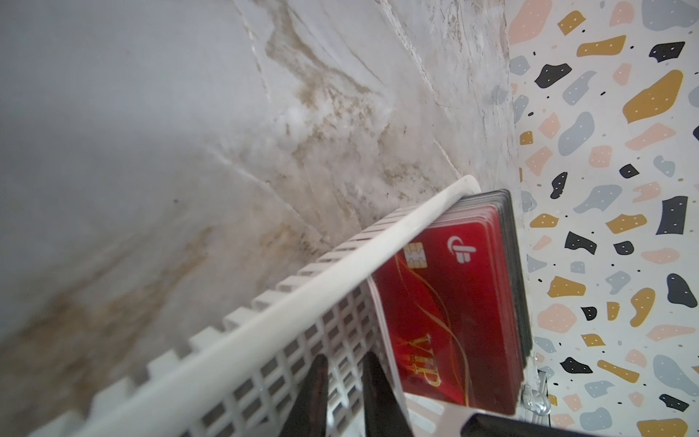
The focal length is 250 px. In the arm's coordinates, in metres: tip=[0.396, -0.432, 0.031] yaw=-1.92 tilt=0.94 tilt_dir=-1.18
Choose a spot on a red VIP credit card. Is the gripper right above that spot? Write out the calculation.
Red VIP credit card: pixel (442, 284)
Where the gripper would land: (333, 360)
Error right in the picture ≈ 0.027 m
Error up in the picture ≈ 0.029 m
Picture right, in the arm's axes = (cos(yaw), sin(yaw)) = (cos(-1.92), sin(-1.92)) = (-0.342, -0.940)
Picture up, in the arm's axes = (-sin(yaw), cos(yaw)) = (0.940, -0.342)
Move = error right · picture right + error up · picture up = 0.027 · (-0.342, -0.940) + 0.029 · (0.940, -0.342) = (0.018, -0.035) m
New position = tip + move = (0.396, -0.432) + (0.018, -0.035) = (0.414, -0.467) m
Distance to move = √(0.018² + (-0.035)²) = 0.039 m
Lined up (within 0.02 m)? 0.039 ≥ 0.02, so no
